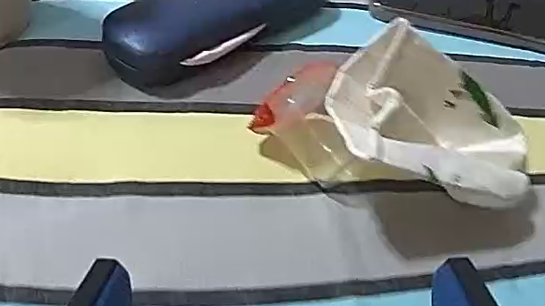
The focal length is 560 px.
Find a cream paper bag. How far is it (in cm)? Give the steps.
Location: (401, 105)
Endpoints: (347, 60), (514, 204)
Size in pixels = √((514 - 347)² + (204 - 60)²) = 221 px
Physical size ≈ 9.5 cm
Depth = focal length · physical size / size in pixels = 560 · 9.5 / 221 = 24.1 cm
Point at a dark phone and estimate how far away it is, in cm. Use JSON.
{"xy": [471, 5], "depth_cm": 37.7}
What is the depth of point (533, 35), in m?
0.36
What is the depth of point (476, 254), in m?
0.23
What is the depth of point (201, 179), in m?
0.24
